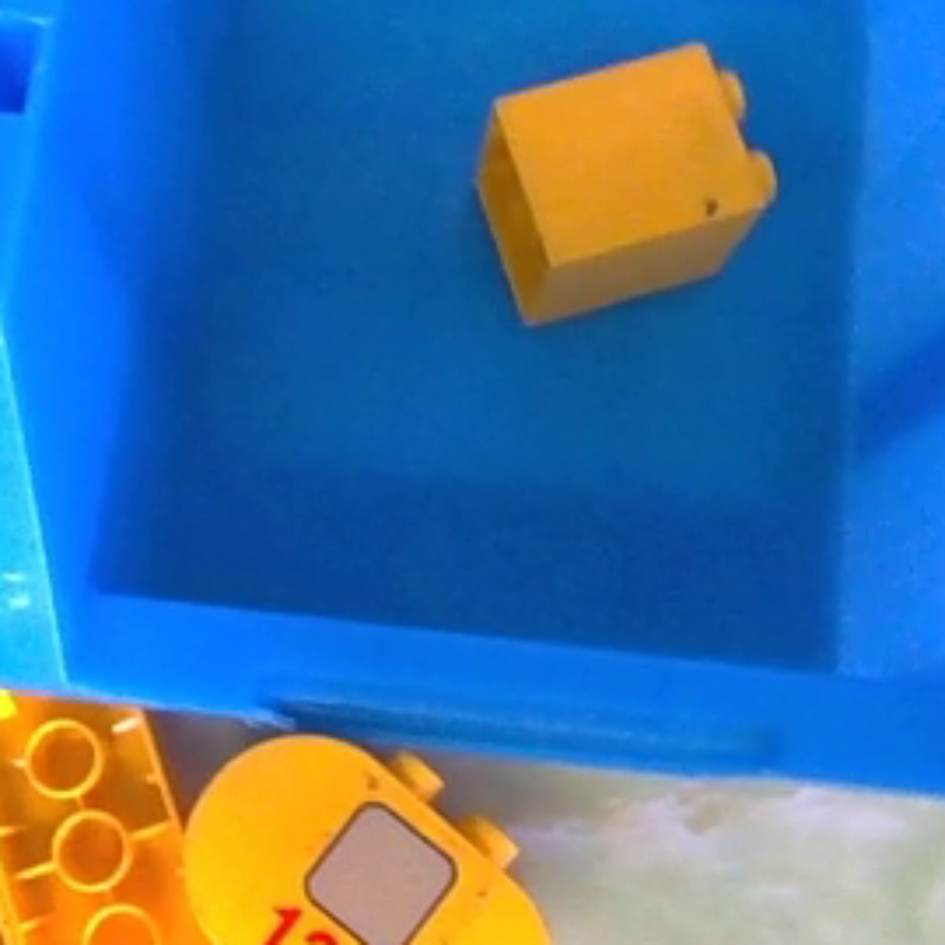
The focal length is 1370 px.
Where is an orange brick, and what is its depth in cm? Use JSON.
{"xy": [71, 782], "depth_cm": 23.2}
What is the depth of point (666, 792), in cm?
24.5
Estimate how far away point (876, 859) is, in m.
0.241
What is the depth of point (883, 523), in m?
0.231
